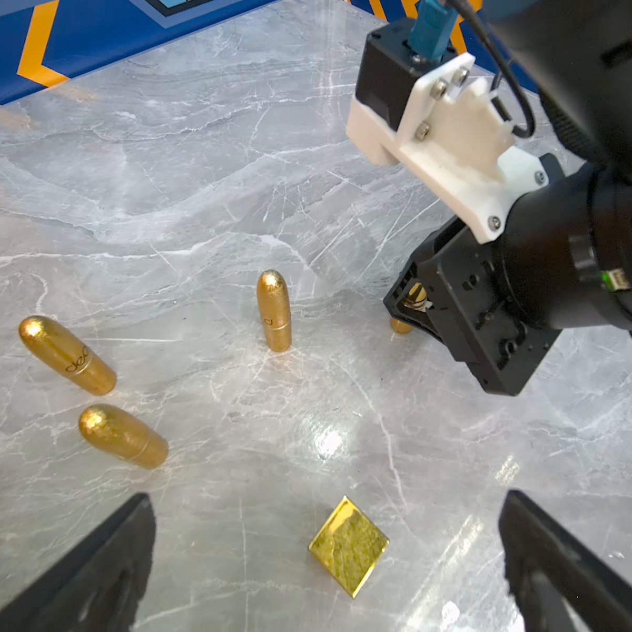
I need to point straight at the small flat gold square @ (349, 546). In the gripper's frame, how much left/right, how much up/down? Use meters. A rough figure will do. right: 0.01, then down: 0.05
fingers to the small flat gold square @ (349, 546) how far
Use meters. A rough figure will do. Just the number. 0.05
